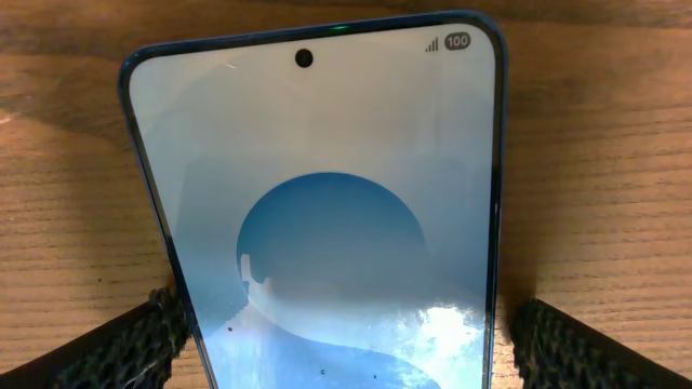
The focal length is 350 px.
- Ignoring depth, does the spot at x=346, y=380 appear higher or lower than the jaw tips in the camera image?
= lower
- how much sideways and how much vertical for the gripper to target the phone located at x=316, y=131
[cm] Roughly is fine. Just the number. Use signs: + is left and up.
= 1, 5
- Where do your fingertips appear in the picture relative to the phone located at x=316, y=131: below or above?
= below
